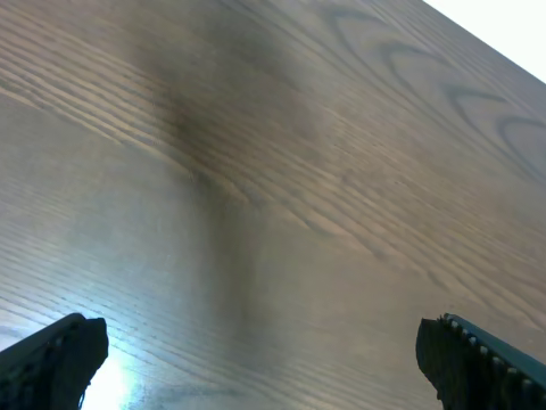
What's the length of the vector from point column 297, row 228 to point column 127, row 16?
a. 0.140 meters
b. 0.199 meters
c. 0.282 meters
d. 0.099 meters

c.

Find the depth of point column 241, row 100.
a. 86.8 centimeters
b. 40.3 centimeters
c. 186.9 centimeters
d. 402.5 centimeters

b.

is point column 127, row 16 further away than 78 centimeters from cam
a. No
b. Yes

a.

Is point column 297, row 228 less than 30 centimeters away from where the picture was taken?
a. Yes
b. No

b.

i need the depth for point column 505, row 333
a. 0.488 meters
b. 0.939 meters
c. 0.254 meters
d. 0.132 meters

a.

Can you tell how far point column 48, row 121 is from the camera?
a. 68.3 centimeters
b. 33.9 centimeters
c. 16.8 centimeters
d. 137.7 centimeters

b.

